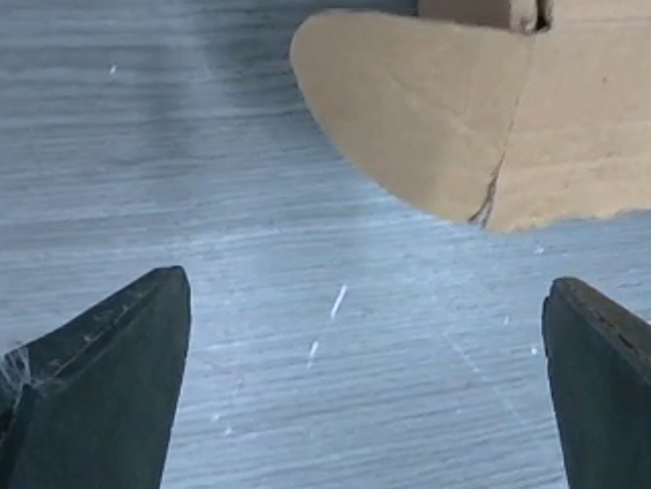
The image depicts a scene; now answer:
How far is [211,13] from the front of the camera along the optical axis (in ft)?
0.690

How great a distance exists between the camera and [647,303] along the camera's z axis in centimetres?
27.8

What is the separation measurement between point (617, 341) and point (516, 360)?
0.551 ft

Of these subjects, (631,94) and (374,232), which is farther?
(374,232)

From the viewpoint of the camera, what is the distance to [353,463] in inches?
10.42

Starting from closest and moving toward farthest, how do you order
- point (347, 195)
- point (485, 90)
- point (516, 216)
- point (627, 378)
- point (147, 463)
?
1. point (627, 378)
2. point (147, 463)
3. point (485, 90)
4. point (516, 216)
5. point (347, 195)

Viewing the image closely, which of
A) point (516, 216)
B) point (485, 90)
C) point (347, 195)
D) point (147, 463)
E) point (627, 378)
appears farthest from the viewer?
point (347, 195)

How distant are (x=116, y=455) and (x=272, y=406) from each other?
0.139m

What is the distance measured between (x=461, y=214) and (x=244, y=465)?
4.40 inches

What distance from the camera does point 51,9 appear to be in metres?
0.200

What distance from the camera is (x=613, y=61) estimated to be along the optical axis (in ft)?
0.566

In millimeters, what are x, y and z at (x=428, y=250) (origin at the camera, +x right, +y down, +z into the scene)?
(33, 2, 248)

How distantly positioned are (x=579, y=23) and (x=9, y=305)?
0.535 feet

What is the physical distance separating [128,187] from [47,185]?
21mm

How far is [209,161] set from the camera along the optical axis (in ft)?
0.729

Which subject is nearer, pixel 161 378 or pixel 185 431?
pixel 161 378

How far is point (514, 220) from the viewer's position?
201 mm

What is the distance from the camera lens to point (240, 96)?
0.718 feet

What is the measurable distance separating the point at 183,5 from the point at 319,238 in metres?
0.077

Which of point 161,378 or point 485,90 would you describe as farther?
point 485,90

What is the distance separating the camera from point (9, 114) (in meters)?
0.205

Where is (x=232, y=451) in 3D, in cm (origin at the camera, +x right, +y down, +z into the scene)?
(-2.8, 6.4, 25.2)

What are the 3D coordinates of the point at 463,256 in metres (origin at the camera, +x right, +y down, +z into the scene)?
(0.044, 0.004, 0.252)
